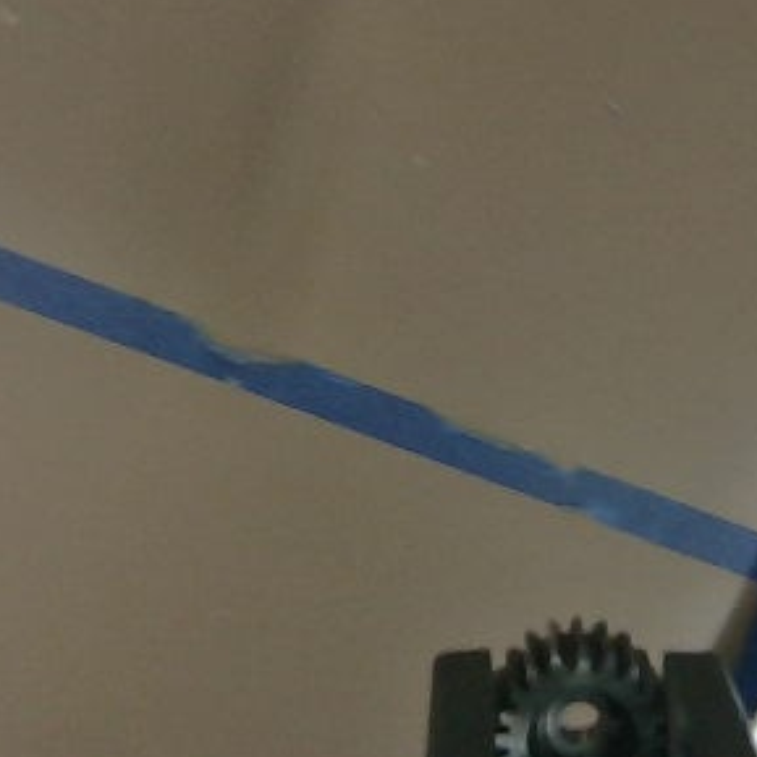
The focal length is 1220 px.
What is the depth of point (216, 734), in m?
0.254
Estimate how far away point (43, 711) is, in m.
0.251
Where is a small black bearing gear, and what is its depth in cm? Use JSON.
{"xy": [582, 737], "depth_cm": 13.9}
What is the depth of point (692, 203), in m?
0.251
